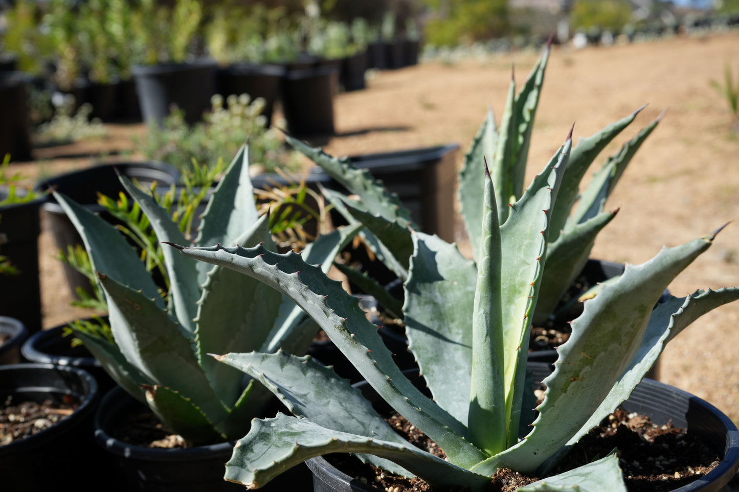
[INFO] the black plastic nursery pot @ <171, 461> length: 0.18 m
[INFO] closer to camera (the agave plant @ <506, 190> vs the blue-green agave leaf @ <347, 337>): The blue-green agave leaf
